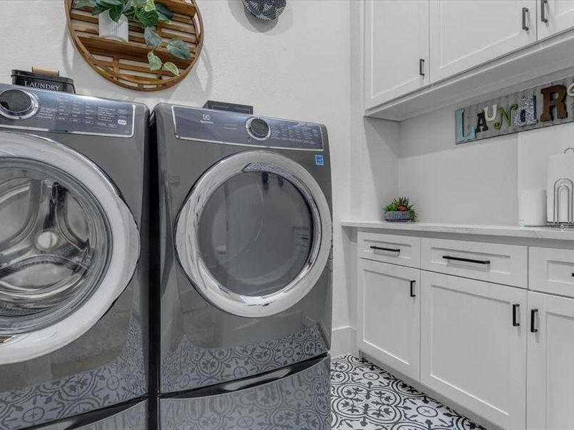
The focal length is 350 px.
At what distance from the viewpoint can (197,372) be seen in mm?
1064

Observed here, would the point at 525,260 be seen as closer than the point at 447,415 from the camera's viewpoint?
Yes

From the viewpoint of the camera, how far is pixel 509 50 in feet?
4.88

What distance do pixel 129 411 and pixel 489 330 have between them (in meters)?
1.35

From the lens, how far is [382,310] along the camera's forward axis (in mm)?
1959

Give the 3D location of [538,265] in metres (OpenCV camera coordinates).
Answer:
(0.90, 0.18, 1.28)

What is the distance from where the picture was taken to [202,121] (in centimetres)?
108

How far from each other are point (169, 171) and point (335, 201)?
4.66ft

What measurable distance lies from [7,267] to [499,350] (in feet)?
5.56

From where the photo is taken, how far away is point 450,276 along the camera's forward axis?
1587 millimetres

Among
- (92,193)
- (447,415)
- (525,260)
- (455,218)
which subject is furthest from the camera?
(455,218)

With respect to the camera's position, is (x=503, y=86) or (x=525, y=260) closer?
(x=525, y=260)

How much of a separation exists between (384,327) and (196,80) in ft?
5.59

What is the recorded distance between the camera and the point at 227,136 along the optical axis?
1.11m

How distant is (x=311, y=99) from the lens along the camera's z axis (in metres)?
2.21

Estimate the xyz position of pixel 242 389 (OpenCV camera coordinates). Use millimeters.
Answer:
(-147, 567, 1125)

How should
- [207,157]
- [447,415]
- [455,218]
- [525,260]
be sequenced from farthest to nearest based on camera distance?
[455,218] → [447,415] → [525,260] → [207,157]

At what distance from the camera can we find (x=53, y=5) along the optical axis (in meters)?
1.57

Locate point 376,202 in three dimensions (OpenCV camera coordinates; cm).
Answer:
(59, -8, 232)

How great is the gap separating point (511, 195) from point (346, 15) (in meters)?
1.53

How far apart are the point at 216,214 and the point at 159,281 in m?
0.26

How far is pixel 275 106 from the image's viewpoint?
209cm

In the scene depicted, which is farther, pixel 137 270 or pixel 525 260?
pixel 525 260
